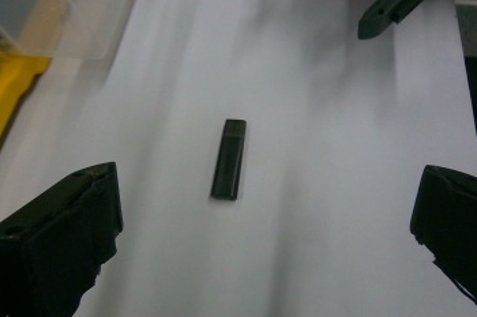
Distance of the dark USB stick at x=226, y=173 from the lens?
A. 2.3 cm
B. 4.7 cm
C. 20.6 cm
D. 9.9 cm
C
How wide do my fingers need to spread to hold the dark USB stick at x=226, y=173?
1.5 cm
